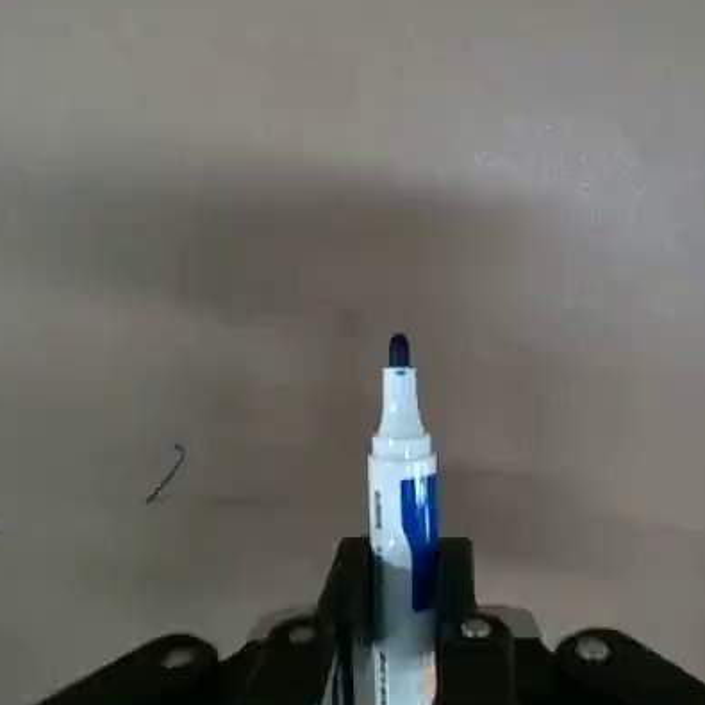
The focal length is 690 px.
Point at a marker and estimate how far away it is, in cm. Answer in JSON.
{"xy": [400, 464], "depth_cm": 14.0}
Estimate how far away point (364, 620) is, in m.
0.135
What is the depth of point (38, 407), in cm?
19.3
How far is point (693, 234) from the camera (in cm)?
18.3
